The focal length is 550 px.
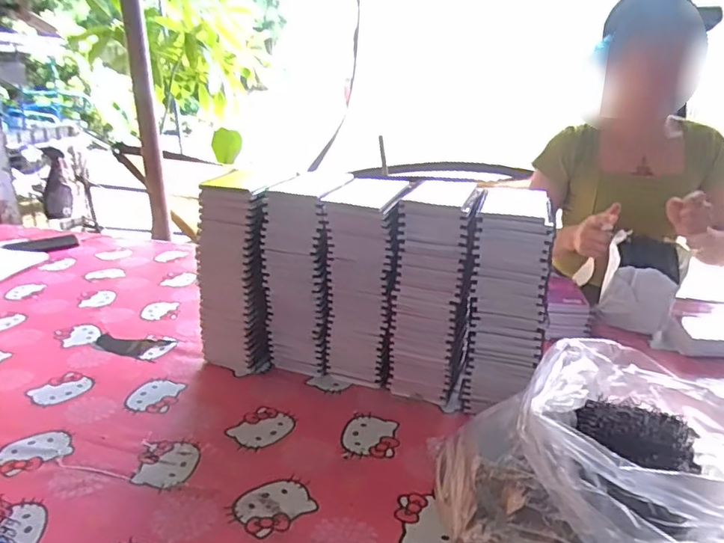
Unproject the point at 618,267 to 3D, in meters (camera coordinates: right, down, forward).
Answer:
(0.452, -0.007, 0.974)

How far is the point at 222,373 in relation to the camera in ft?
2.78

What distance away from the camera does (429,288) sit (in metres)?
0.74

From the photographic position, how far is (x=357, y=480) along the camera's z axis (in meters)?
0.65

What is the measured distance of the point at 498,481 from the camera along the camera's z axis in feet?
1.66

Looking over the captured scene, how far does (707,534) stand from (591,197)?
931 mm

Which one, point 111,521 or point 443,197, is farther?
point 443,197

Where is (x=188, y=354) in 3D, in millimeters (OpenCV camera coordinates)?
(-281, 135, 895)

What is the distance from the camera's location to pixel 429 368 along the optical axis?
77.7 centimetres

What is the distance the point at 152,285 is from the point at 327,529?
2.518 ft

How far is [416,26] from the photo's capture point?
5.747ft

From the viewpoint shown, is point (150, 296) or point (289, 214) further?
point (150, 296)

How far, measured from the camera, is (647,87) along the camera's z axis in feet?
3.91

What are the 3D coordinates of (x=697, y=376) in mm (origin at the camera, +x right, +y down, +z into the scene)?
(527, 165, 868)

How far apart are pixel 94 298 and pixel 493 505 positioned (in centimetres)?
89.6

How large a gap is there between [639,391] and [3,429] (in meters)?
0.81

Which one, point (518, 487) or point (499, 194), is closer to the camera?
point (518, 487)

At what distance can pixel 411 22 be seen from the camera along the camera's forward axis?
1748 mm

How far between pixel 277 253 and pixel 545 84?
1347 mm

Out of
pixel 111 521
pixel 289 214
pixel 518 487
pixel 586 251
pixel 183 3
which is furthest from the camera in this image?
pixel 183 3

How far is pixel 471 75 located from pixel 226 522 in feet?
5.23

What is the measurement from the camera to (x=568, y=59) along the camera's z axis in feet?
5.72

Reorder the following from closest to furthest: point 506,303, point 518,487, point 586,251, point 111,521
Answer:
point 518,487 < point 111,521 < point 506,303 < point 586,251
